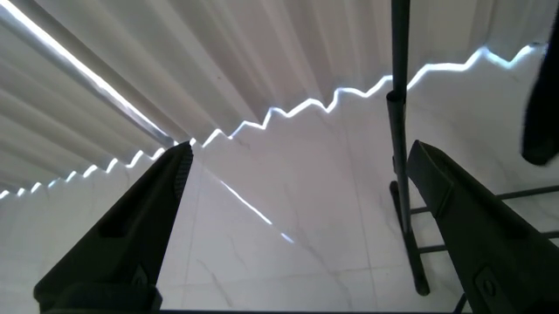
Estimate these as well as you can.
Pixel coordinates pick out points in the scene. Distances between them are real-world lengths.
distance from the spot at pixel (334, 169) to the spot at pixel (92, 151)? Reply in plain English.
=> The straight-line distance between the spot at pixel (334, 169) and the spot at pixel (92, 151) is 132.8 cm.
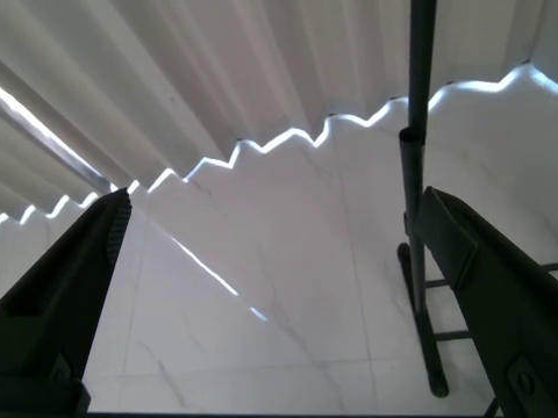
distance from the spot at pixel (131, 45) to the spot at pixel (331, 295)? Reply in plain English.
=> The straight-line distance between the spot at pixel (131, 45) and the spot at pixel (331, 295) is 88.2 cm.
